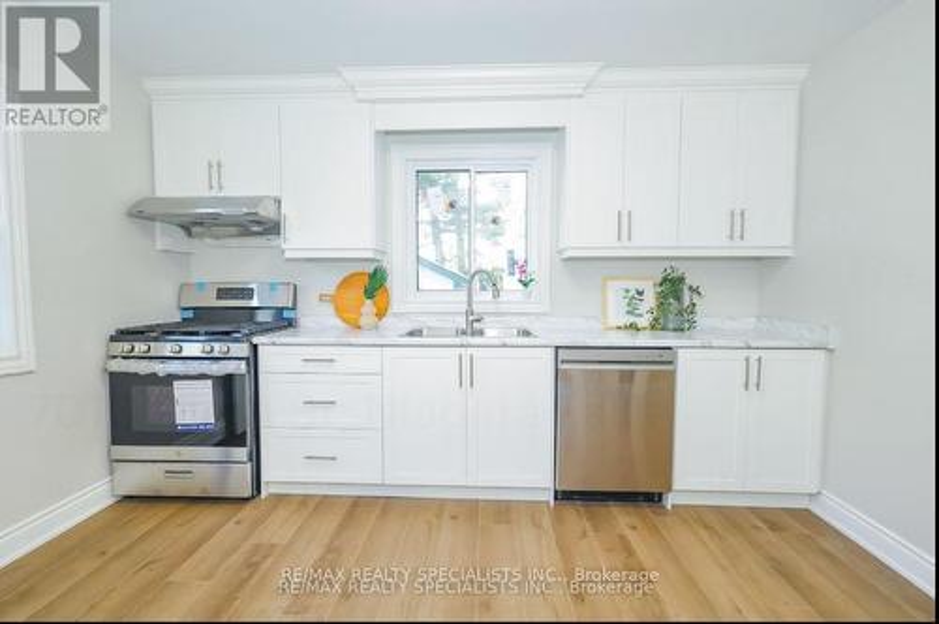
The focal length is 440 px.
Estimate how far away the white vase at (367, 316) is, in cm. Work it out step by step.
Endpoints: (368, 299), (368, 329)
Real size ≈ 19.0 cm
Apparent size = 329 - 299 = 30 px
Distance = focal length · real size / apparent size = 440 · 19.0 / 30 = 278.7 cm
